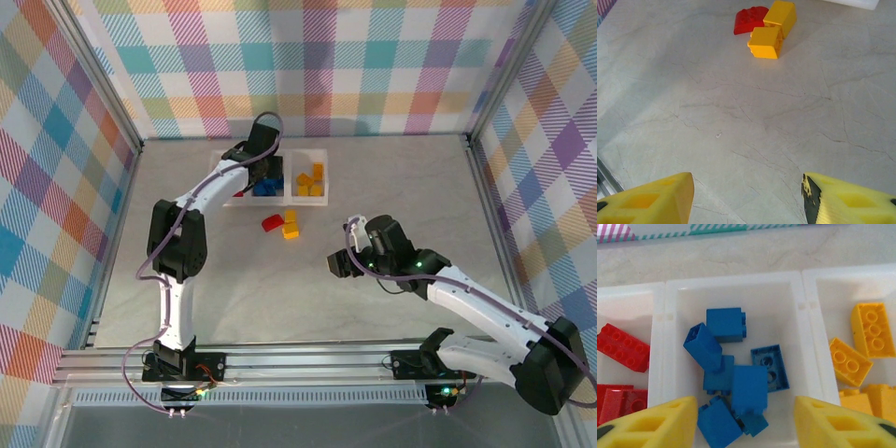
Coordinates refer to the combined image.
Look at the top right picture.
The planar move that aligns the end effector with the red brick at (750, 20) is 0.7 centimeters right and 7.6 centimeters up.
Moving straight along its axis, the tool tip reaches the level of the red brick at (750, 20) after 26.0 centimeters.
